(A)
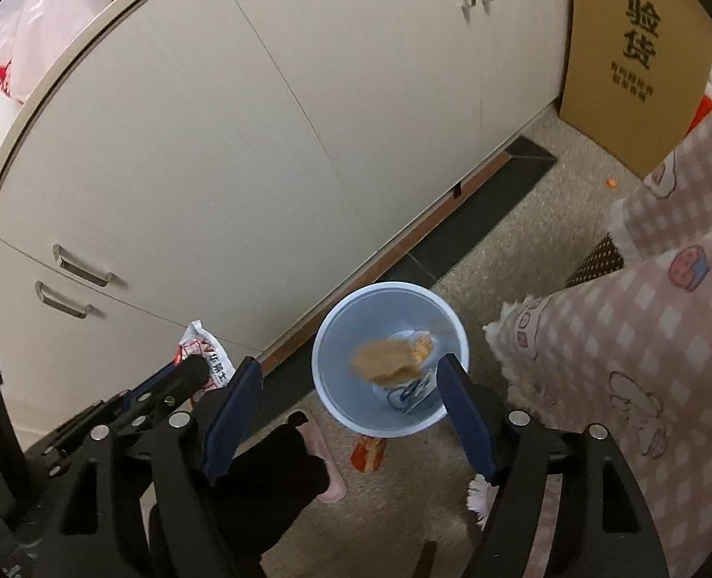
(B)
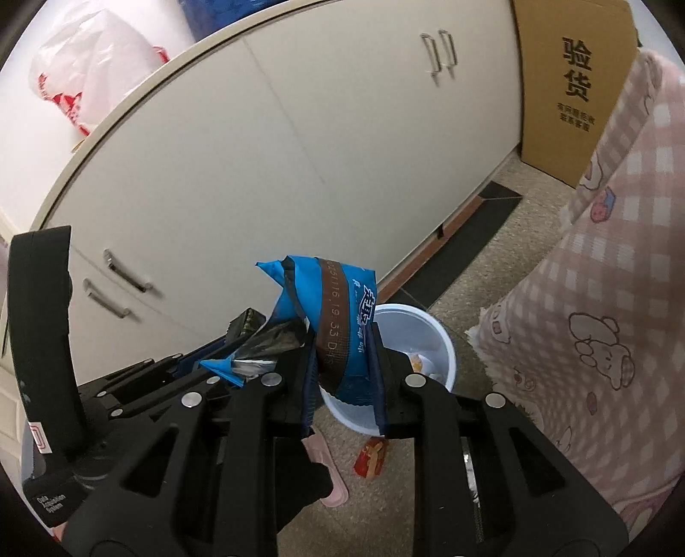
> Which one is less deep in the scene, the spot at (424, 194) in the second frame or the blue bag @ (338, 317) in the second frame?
It looks like the blue bag @ (338, 317) in the second frame is nearer.
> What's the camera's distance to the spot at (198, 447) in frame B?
About 2 inches.
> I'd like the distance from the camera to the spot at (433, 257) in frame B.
Its depth is about 32 inches.
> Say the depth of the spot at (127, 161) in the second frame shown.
It's about 9 inches away.
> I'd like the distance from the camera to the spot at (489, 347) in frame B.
About 12 inches.
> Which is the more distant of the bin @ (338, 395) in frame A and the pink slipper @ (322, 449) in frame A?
the pink slipper
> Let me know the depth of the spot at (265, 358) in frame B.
Maybe 4 inches.
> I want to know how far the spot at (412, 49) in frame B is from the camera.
The depth is 15 inches.
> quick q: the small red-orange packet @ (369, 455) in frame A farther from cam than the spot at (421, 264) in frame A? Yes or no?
no
